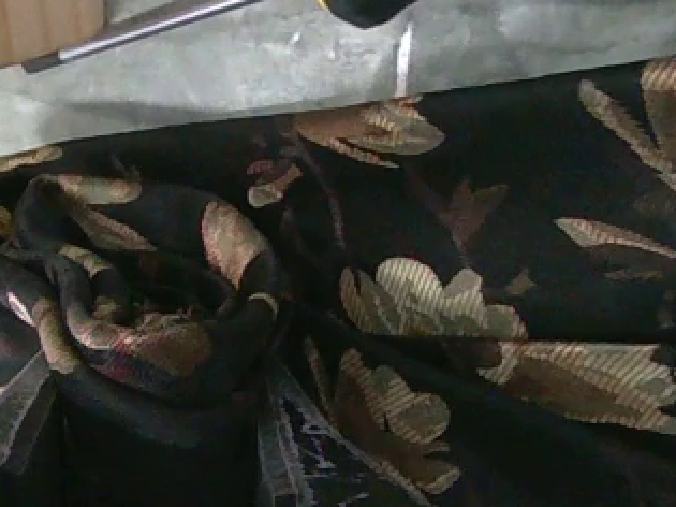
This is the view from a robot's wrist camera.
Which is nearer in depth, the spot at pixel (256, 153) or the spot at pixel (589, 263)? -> the spot at pixel (589, 263)
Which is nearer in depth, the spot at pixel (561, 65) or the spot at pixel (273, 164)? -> the spot at pixel (561, 65)
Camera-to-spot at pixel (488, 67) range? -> ~133 mm
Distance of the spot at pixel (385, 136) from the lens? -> ~137 mm
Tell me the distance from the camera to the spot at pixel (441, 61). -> ~136 mm
